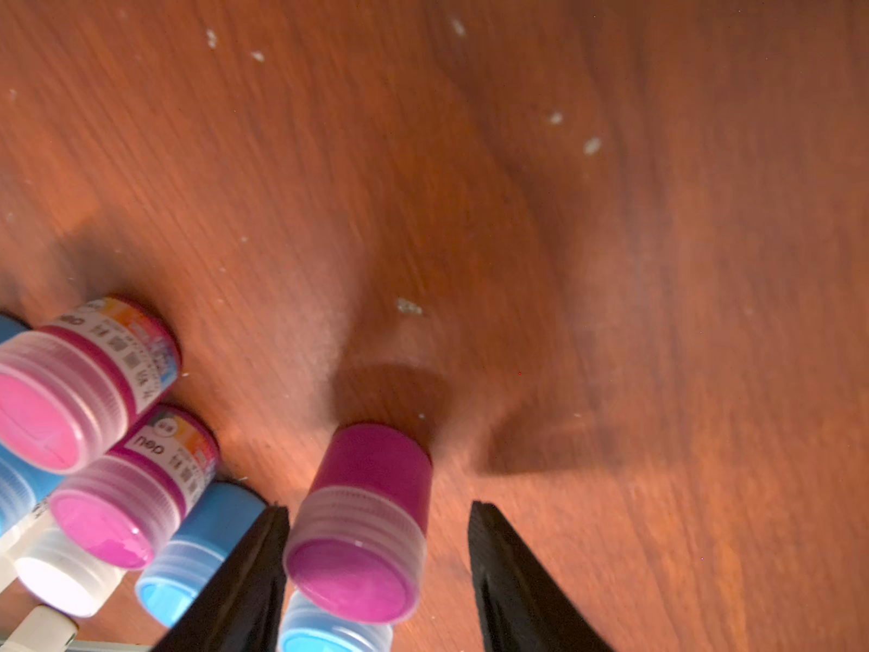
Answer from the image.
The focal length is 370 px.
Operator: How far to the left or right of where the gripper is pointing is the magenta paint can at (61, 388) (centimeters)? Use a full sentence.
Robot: The side offset from the fingertips to the magenta paint can at (61, 388) works out to 7.4 cm left.
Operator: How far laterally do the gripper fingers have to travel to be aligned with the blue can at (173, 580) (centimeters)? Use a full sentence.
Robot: The left/right displacement of the blue can at (173, 580) relative to the tool tip is 6.4 cm left.
